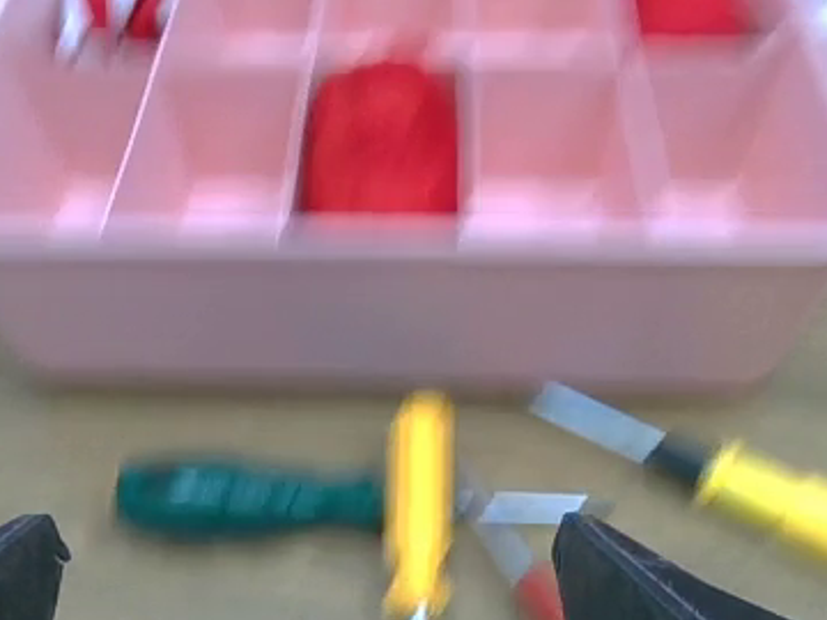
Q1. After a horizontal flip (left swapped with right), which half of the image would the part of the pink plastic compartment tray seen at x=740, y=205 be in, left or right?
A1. left

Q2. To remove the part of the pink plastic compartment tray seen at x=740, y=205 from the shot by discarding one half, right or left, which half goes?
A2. right

